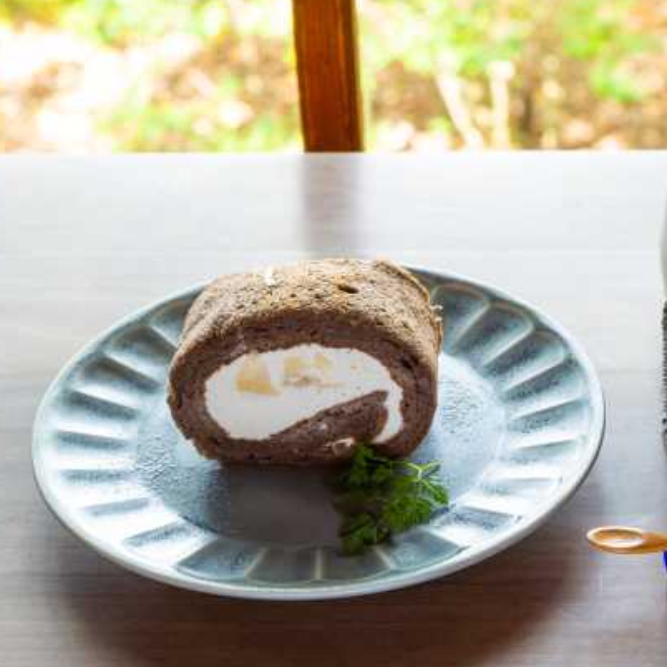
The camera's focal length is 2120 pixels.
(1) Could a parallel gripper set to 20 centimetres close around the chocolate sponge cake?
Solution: yes
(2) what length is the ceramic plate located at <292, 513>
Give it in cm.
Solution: 18.6 centimetres
